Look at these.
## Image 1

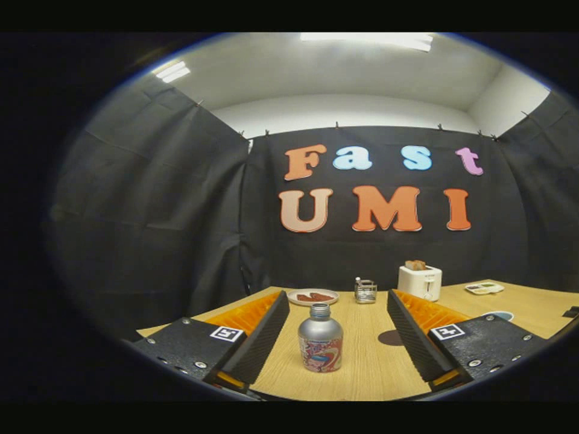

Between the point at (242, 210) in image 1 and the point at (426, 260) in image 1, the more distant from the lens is the point at (242, 210) in image 1.
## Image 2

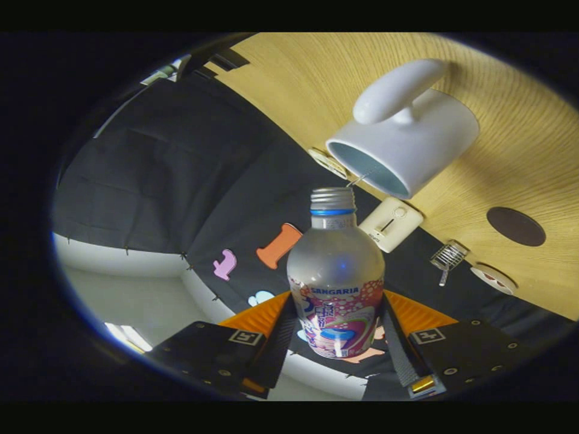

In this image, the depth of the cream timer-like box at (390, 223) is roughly 17.6 inches.
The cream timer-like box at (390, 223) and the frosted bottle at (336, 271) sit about 16.5 inches from each other.
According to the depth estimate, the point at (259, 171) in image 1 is 48.9 inches from the camera.
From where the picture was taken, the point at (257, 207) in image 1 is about 47.0 inches away.
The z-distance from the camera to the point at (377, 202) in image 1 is 37.9 inches.
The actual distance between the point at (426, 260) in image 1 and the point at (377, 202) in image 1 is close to 17.6 inches.
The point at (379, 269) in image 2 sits 4.0 inches from the camera.
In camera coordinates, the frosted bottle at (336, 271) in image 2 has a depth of 3.8 inches.
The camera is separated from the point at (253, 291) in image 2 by 41.1 inches.
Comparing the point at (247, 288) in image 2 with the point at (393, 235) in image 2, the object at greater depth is the point at (247, 288) in image 2.
